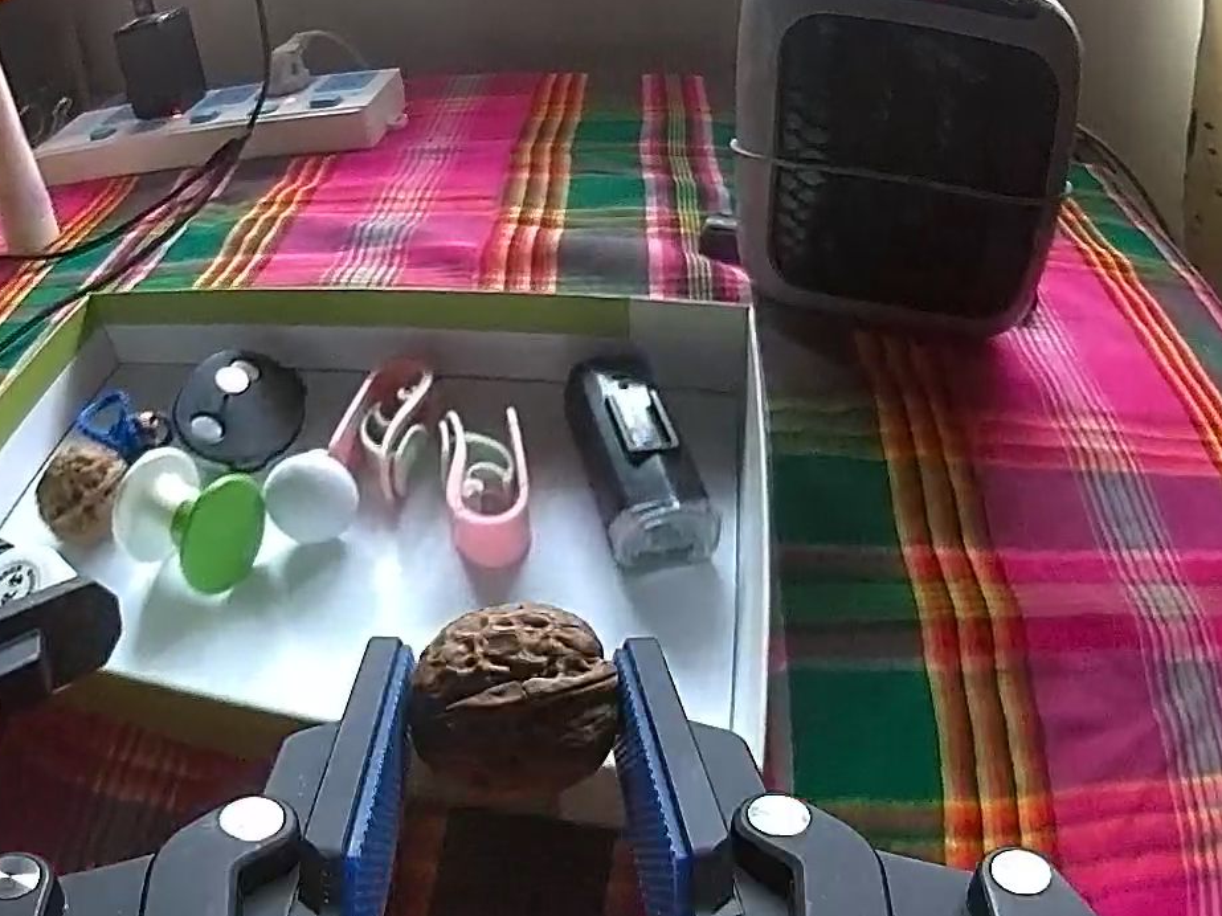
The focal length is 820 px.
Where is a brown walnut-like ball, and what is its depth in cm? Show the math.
Location: (513, 690)
Edges: (414, 694), (618, 700)
Size in pixels = √((618 − 414)² + (700 − 694)²) = 204 px
Physical size ≈ 2.8 cm
Distance = focal length × physical size ÷ size in pixels = 820 × 2.8 ÷ 204 = 11.3 cm
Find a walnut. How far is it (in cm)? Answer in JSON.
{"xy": [80, 481], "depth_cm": 21.9}
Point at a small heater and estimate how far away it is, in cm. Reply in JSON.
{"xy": [903, 146], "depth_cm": 22.2}
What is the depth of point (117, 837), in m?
0.167
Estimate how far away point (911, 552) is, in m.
0.206
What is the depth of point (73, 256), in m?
0.388
